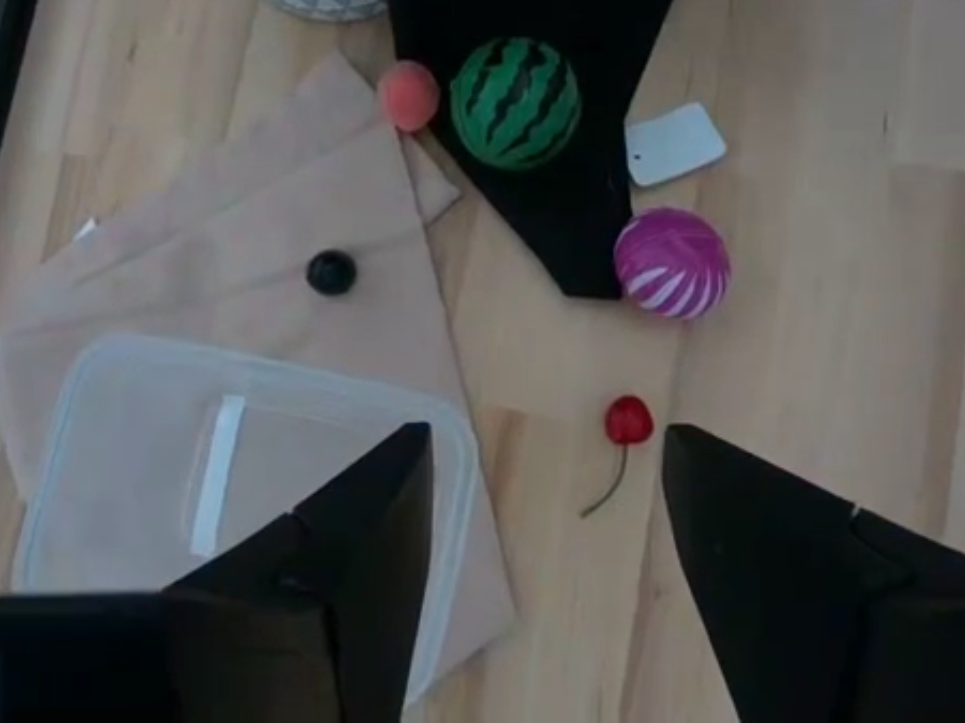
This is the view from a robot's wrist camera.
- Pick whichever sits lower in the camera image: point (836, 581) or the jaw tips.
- Point (836, 581).
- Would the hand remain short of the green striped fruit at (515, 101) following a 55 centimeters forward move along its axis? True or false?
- False.
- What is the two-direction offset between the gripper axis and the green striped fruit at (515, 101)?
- Right: 0.1 centimeters, up: 5.1 centimeters.
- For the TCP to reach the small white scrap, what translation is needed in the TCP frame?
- Right: 8.4 centimeters, up: 3.2 centimeters, forward: 27.7 centimeters.
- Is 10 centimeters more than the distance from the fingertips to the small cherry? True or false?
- False.
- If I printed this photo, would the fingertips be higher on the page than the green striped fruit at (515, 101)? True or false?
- False.
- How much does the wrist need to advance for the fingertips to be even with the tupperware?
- 21.1 centimeters.
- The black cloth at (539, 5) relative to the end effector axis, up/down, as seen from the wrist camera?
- Up: 9.9 centimeters.
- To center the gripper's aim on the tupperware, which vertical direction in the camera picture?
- Down.
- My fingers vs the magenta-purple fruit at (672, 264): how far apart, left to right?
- Right: 7.0 centimeters.
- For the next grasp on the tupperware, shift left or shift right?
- Left.
